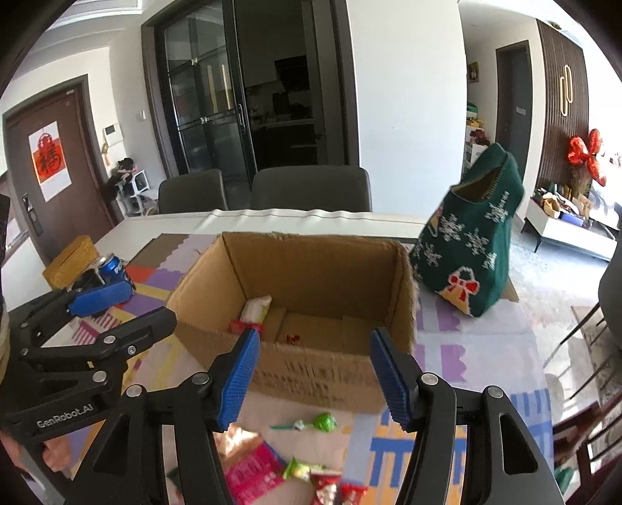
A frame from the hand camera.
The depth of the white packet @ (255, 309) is 34.6 centimetres.
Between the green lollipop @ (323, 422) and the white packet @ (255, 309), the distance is 19.0 centimetres.
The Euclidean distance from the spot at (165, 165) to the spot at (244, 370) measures 210.5 centimetres.
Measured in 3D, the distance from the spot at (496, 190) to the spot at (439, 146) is 107.3 centimetres.
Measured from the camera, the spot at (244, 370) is 9.2 centimetres away.
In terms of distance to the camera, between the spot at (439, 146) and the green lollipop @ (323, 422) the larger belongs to the spot at (439, 146).
